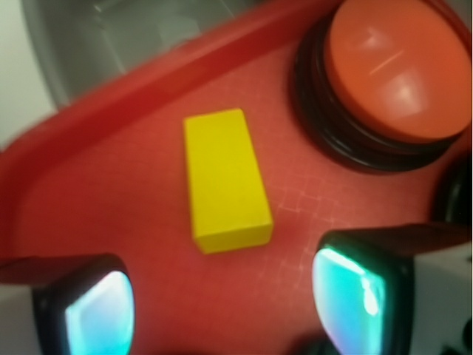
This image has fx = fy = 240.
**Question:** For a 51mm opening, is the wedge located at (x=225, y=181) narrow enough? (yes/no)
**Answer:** yes

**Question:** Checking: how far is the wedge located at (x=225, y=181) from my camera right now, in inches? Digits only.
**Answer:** 3.8

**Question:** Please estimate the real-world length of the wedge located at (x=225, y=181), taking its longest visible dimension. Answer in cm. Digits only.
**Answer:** 6.3

